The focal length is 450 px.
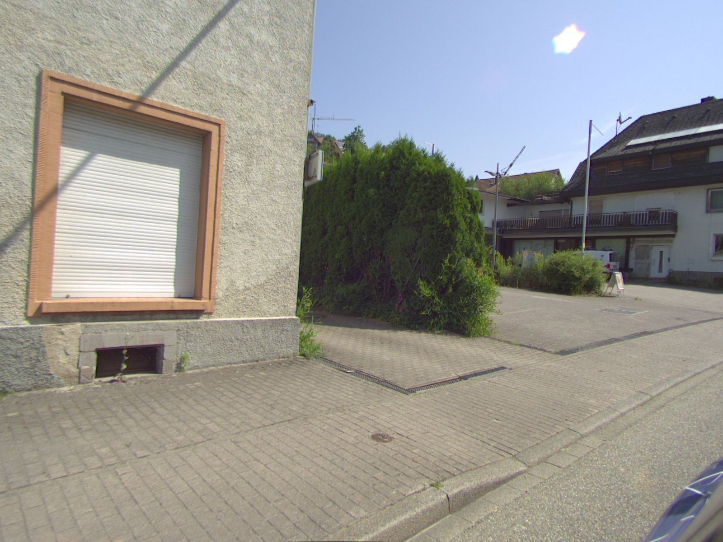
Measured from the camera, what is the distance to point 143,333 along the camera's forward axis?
4.75m

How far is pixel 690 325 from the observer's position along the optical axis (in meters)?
11.3

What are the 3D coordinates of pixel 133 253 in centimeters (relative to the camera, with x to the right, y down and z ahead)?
(-255, -19, 489)

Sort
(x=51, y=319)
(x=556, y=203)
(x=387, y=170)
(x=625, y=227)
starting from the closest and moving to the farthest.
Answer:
(x=51, y=319)
(x=387, y=170)
(x=625, y=227)
(x=556, y=203)

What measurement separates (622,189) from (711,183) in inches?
199

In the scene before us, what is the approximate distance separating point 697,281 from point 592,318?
2222 cm

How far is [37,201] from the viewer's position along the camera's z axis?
4.06 meters

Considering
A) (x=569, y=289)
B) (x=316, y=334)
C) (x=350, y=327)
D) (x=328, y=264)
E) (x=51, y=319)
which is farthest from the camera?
(x=569, y=289)

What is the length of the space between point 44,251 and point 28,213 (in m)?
0.36

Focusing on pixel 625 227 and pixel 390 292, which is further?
pixel 625 227

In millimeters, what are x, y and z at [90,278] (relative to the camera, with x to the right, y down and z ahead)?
(-2861, 70, 4595)

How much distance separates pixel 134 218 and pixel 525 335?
23.0 ft

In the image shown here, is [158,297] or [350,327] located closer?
[158,297]

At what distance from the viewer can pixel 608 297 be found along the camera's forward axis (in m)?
16.9

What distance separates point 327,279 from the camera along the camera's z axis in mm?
10997

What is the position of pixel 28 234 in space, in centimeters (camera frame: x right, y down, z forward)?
(-311, -33, 403)

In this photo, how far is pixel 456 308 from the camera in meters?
8.88

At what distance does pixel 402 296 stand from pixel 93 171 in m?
6.53

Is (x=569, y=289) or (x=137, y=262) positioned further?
(x=569, y=289)

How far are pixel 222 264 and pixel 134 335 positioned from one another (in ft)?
4.13

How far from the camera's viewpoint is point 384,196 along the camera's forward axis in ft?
32.3

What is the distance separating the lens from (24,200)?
4.01m

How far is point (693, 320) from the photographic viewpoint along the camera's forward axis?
41.1 ft
